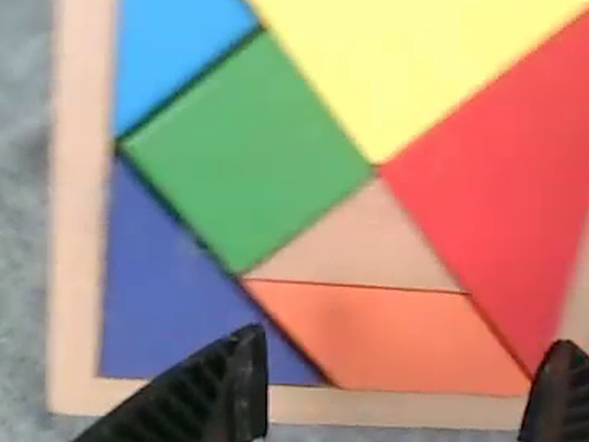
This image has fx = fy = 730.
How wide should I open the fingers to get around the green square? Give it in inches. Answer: 1.6in
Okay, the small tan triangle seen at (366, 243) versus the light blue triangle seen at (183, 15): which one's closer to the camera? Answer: the light blue triangle
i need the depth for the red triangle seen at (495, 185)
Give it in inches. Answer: 6.9in
